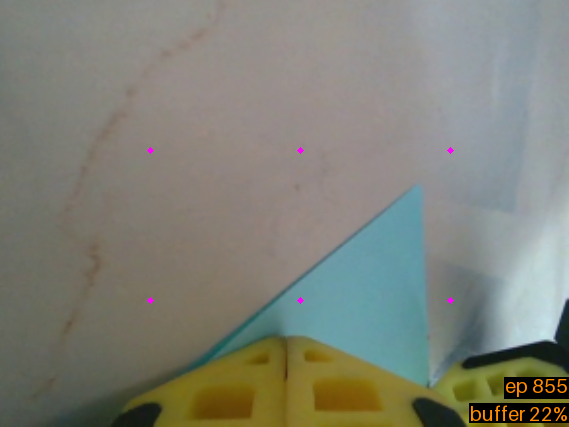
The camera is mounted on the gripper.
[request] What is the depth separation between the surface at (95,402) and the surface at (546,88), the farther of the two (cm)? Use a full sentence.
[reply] Depth-wise, the surface at (546,88) exceeds the surface at (95,402) by 13.4 cm.
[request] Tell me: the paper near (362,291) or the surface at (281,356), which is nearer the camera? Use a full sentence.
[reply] From the camera's viewpoint, the closer of the paper near (362,291) and the surface at (281,356) is the surface at (281,356).
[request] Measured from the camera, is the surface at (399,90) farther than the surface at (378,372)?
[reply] Yes.
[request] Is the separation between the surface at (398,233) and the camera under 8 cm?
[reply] No.
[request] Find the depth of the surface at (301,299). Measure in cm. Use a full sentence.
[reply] In this image, the depth of the surface at (301,299) is roughly 9.7 cm.
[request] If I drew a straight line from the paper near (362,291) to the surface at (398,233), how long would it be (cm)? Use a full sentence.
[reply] distance from the paper near (362,291) to the surface at (398,233) is roughly 2.1 cm
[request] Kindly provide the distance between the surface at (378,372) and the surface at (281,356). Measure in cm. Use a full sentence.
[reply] The straight-line distance between the surface at (378,372) and the surface at (281,356) is 1.9 cm.
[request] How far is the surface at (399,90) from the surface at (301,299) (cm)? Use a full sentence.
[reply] The straight-line distance between the surface at (399,90) and the surface at (301,299) is 6.0 cm.
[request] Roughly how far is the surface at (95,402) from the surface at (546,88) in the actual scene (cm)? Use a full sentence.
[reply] A string stretched from the surface at (95,402) to the surface at (546,88) would measure 22.8 cm.
